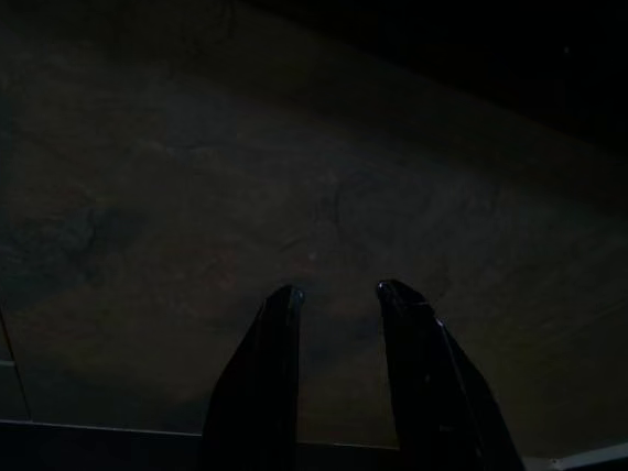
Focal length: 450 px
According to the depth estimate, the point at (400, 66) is 20.2 cm from the camera.
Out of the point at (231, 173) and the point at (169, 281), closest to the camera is the point at (231, 173).
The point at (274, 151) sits 24.3 cm from the camera.
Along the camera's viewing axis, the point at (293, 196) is 27.0 cm out.
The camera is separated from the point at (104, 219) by 28.1 cm.
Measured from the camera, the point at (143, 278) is 33.0 cm away.
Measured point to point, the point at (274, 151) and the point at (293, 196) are 3.6 cm apart.
